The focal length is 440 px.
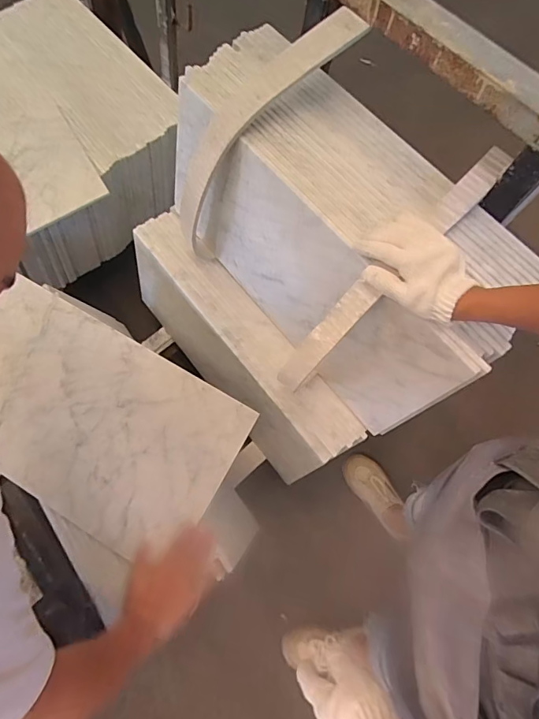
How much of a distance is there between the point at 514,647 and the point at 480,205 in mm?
490

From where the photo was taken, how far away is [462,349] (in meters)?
0.54

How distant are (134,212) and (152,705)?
3.910ft

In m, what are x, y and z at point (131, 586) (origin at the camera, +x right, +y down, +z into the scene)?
(-0.209, 0.337, 0.712)

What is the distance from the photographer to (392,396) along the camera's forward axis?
70.2cm

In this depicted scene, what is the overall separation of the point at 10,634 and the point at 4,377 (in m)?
0.56

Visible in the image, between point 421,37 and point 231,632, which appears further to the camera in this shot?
point 231,632

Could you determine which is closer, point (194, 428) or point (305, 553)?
point (194, 428)

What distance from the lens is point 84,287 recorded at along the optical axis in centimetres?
130.7

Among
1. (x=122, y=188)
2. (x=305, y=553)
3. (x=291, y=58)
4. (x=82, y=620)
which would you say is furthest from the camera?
(x=305, y=553)

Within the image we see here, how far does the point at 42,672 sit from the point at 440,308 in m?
0.53

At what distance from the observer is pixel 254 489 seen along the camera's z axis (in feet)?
3.87

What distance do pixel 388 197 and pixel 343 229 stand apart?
0.279 feet

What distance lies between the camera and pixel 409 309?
55.0cm

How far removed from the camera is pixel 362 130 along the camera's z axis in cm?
61.8

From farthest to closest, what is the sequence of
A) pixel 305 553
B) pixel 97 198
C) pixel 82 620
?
1. pixel 305 553
2. pixel 97 198
3. pixel 82 620

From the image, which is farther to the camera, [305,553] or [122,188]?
[305,553]

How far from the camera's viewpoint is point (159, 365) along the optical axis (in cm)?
82.5

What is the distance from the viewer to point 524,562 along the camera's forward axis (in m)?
0.35

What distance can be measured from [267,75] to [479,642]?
26.87 inches

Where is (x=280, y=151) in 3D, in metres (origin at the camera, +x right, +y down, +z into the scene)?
(0.016, -0.301, 0.611)

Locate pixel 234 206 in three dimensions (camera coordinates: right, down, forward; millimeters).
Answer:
(-60, -265, 739)

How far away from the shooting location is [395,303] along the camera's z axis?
560 mm
